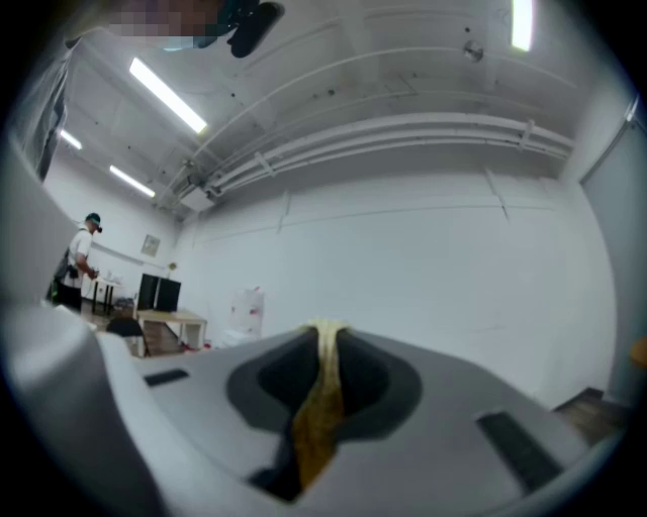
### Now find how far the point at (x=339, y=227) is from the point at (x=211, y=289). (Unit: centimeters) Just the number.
217.0

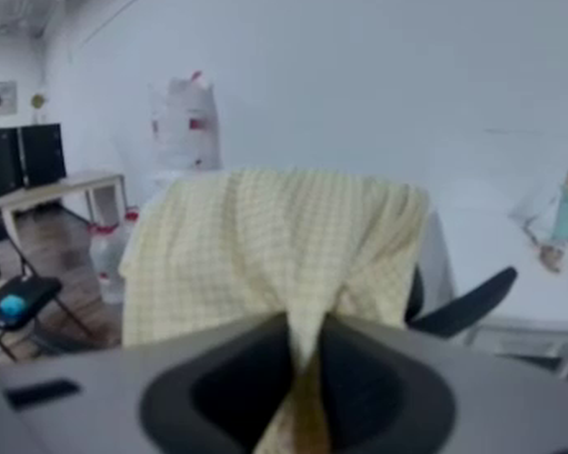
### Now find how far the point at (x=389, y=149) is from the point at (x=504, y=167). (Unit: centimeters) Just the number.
43.8

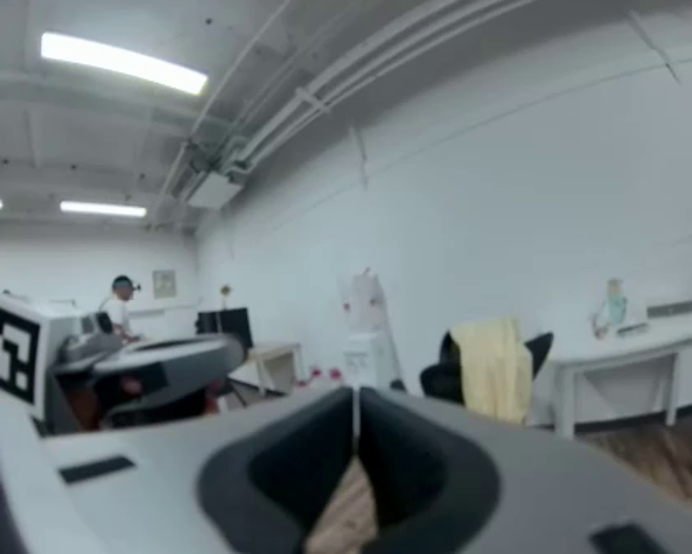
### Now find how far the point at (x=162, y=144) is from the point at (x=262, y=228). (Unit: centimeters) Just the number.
180.5

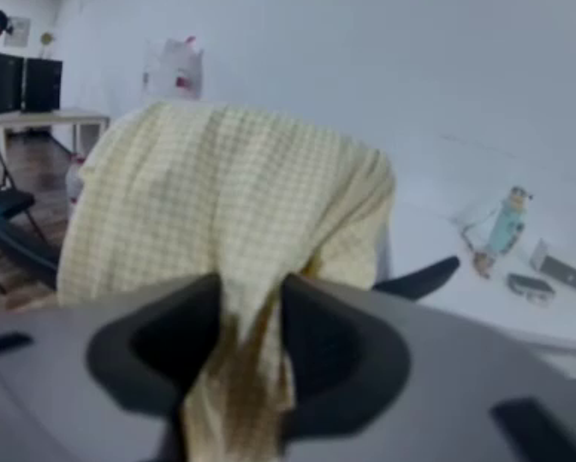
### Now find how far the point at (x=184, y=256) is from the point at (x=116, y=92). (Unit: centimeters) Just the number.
218.7

